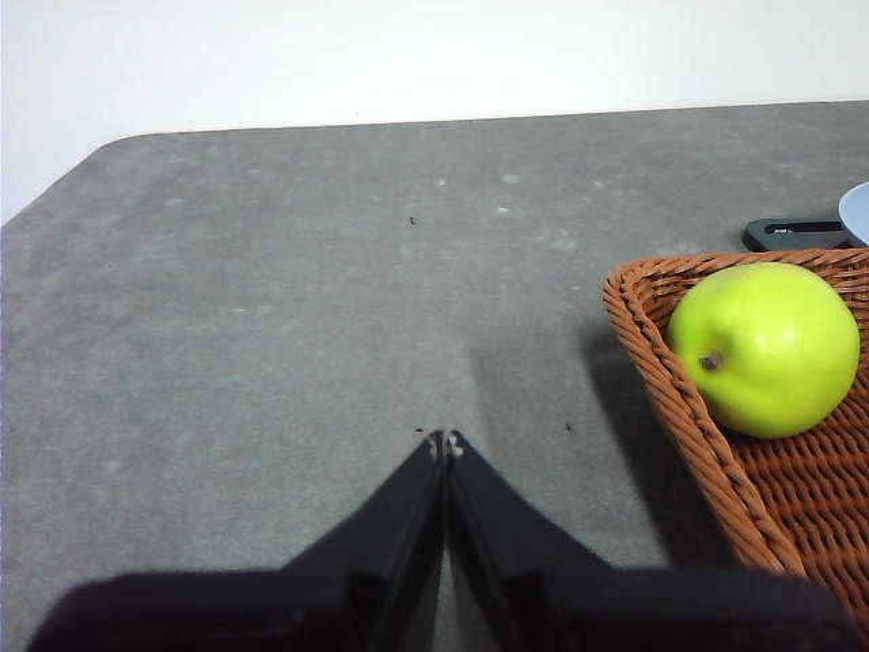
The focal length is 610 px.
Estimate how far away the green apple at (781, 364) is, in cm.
24.2
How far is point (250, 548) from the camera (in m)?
0.252
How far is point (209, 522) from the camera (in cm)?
26.3
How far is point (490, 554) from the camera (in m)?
0.082
